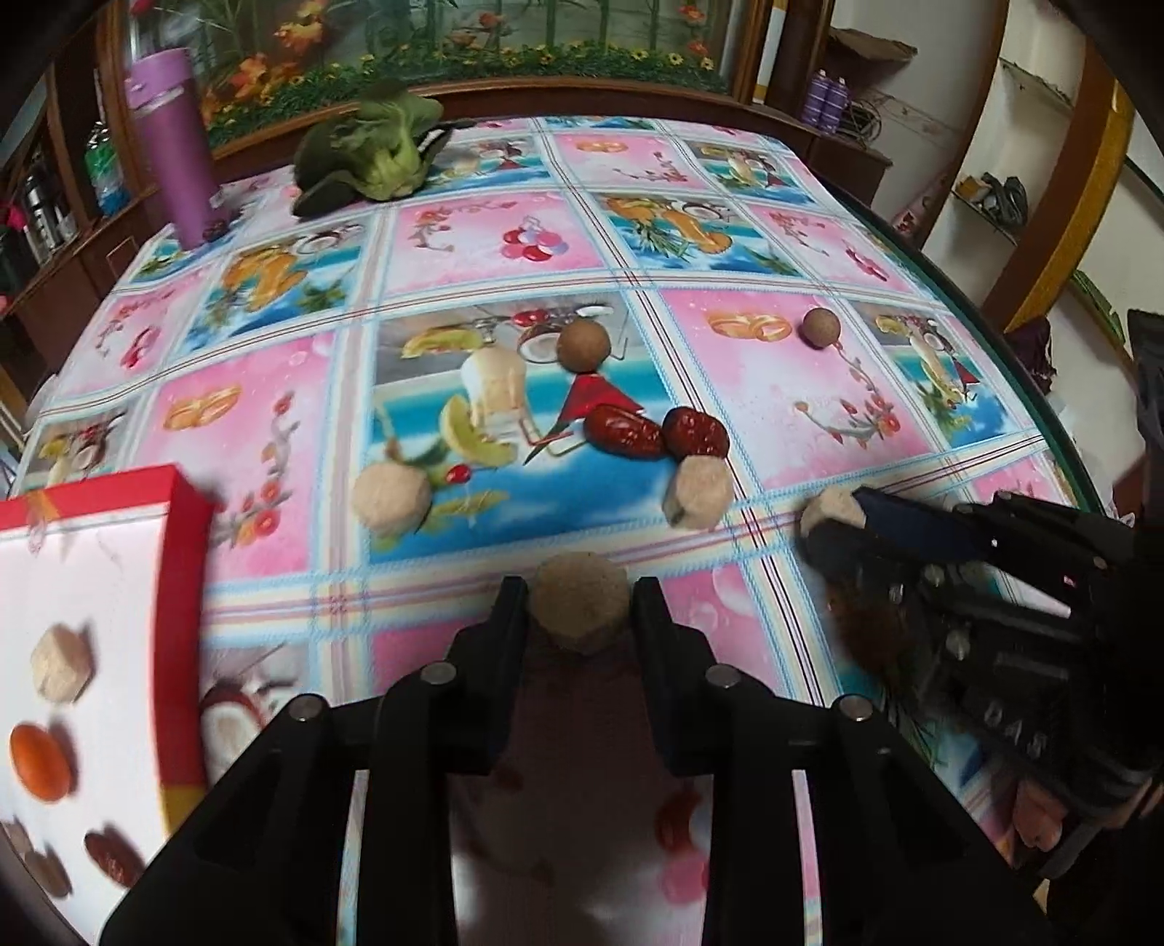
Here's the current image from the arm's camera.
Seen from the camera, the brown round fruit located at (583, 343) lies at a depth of 16.5 centimeters.
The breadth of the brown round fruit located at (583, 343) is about 2.0 centimeters.
